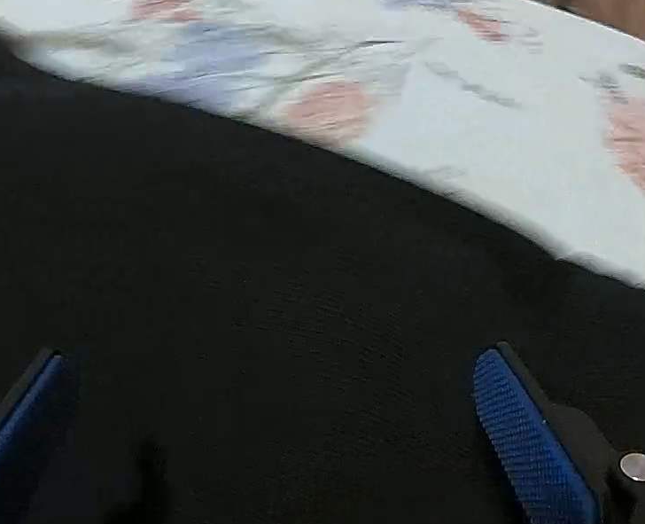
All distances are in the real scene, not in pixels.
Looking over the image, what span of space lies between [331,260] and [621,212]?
18.4 cm

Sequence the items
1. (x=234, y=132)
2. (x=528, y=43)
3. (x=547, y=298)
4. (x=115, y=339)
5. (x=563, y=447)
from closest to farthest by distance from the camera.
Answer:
(x=563, y=447)
(x=115, y=339)
(x=547, y=298)
(x=234, y=132)
(x=528, y=43)

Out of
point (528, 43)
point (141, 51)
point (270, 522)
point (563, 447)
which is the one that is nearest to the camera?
point (563, 447)

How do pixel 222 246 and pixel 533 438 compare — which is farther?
pixel 222 246

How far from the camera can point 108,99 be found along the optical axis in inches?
9.19

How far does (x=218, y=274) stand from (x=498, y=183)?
0.162 meters

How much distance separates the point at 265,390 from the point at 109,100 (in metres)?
0.157

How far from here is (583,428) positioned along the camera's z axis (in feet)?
0.277

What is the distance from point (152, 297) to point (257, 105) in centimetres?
15.1

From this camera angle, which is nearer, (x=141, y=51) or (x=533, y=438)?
(x=533, y=438)

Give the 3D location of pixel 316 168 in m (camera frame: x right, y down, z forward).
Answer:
(-0.002, -0.038, 0.220)

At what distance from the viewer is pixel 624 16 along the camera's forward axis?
52.1 cm

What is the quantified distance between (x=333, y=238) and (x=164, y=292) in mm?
63

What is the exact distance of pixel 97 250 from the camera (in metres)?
0.185

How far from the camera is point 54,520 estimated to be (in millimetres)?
121

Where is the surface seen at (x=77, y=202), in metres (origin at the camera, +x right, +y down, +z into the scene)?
(-0.094, -0.022, 0.196)

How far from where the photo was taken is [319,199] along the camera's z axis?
8.26 inches

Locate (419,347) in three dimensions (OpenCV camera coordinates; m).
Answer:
(0.031, 0.027, 0.171)

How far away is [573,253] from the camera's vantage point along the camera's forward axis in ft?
0.823

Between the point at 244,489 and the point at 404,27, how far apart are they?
0.330 metres

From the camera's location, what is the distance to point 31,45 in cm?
31.3

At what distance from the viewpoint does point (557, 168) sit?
28.8 centimetres

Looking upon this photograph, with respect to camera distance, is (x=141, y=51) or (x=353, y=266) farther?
(x=141, y=51)
